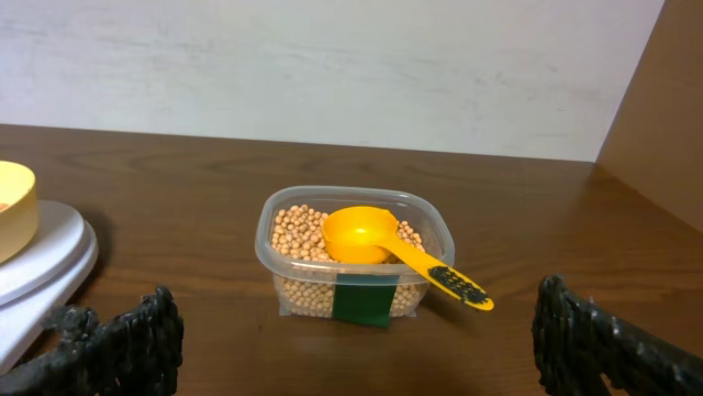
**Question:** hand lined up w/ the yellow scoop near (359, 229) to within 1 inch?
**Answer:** No.

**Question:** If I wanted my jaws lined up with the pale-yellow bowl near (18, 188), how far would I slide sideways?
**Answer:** Left: 10.6 inches.

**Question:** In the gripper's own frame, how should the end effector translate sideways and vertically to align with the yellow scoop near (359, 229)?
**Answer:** Right: 0.3 inches, then down: 3.3 inches.

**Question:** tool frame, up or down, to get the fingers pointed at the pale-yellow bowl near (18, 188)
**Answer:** Down.

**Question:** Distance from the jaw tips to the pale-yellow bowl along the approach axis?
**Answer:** 7.5 inches.

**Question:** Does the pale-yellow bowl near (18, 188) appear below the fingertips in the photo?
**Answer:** No.

